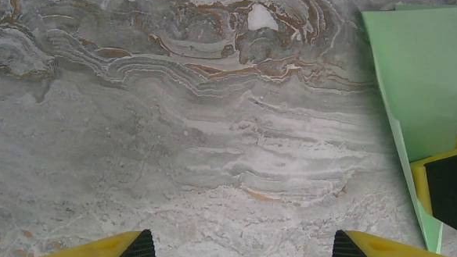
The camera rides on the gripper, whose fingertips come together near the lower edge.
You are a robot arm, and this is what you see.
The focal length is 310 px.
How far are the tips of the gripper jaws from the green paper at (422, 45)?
23.1 centimeters.
